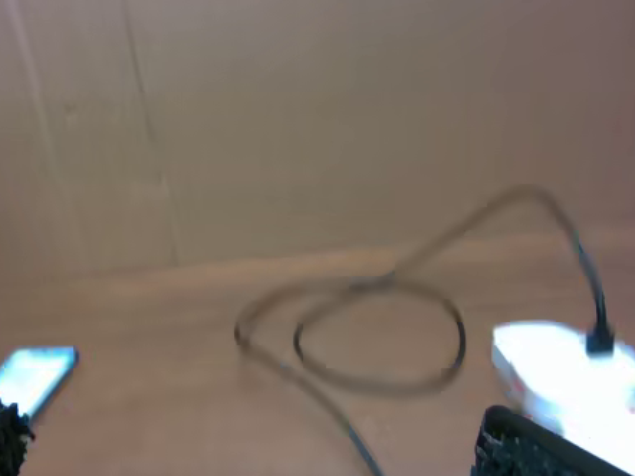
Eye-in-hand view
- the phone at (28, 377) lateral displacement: 22cm to the left.
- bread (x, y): Not in view.
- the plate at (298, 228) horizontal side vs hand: No plate in view.
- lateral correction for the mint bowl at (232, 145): Not visible.
